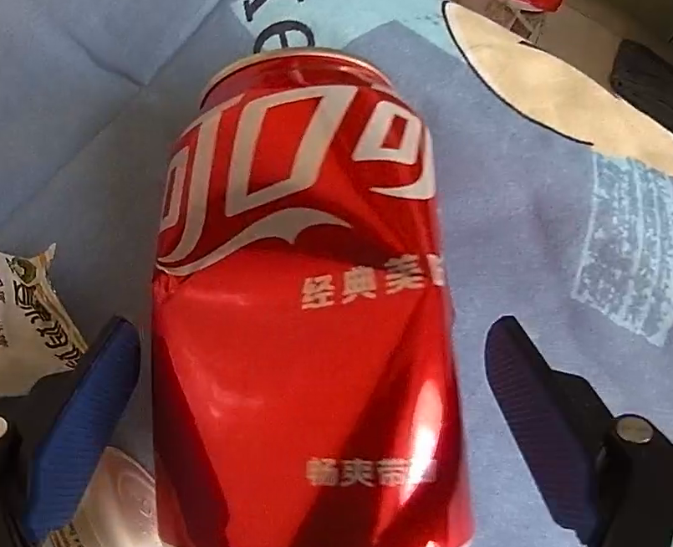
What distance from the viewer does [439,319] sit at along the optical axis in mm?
86

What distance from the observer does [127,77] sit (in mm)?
158

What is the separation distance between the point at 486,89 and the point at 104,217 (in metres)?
0.127

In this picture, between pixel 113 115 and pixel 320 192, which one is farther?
pixel 113 115

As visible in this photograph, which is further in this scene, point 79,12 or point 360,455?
point 79,12

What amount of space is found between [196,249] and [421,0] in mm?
125

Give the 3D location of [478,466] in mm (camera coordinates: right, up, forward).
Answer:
(40, -56, 136)

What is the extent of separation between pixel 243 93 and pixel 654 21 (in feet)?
4.533

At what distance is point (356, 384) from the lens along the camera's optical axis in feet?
0.268

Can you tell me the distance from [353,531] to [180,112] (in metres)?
0.135

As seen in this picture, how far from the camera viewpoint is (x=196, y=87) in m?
0.157

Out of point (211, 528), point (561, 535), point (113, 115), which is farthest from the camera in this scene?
point (113, 115)

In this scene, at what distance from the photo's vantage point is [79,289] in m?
0.141

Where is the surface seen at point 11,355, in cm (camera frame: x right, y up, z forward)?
(-7.6, -2.2, 10.3)

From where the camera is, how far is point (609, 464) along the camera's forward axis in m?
0.072

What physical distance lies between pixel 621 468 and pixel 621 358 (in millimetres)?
82

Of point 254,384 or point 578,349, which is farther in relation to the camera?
point 578,349

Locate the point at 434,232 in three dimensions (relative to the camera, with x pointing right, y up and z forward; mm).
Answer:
(18, 7, 95)

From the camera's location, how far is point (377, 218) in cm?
9.1

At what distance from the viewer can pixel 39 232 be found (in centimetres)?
14.5

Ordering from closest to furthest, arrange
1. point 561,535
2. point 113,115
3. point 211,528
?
point 211,528, point 561,535, point 113,115

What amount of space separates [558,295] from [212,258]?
10.2 centimetres

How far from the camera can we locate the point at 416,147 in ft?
0.332
